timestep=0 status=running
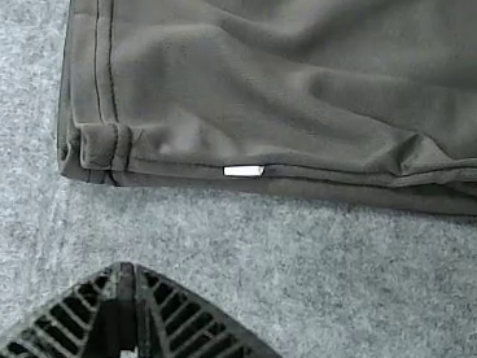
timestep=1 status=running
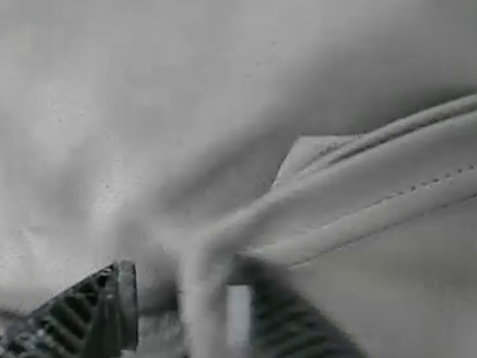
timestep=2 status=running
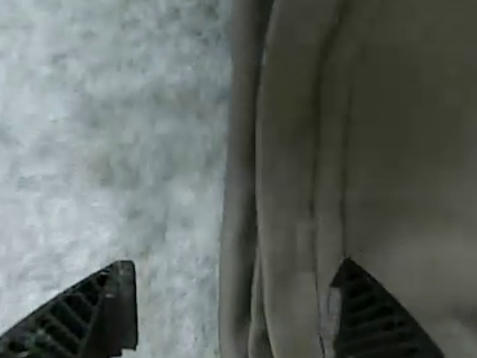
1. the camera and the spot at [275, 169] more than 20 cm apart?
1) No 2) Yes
1
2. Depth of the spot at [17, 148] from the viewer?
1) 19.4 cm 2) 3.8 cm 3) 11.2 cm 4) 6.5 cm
3
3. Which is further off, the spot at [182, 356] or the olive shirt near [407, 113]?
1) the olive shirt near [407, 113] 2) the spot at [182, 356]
2
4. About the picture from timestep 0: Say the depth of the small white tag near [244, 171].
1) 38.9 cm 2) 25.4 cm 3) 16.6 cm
2
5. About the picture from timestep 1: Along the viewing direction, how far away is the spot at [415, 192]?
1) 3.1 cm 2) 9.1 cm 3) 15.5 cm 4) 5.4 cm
3
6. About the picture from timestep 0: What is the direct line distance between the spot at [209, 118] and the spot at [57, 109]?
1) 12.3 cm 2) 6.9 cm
2
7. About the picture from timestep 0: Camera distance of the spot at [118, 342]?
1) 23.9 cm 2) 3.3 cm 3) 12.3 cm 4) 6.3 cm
3
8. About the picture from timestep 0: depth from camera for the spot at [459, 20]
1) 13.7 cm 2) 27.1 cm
2
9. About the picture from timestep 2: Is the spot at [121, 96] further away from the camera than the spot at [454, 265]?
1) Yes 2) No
2
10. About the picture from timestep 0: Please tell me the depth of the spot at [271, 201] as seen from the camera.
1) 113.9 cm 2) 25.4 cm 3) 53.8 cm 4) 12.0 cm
2
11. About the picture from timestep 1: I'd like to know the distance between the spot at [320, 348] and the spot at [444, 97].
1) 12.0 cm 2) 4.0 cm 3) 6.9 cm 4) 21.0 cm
3
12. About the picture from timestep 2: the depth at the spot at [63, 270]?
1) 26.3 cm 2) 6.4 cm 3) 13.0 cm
3
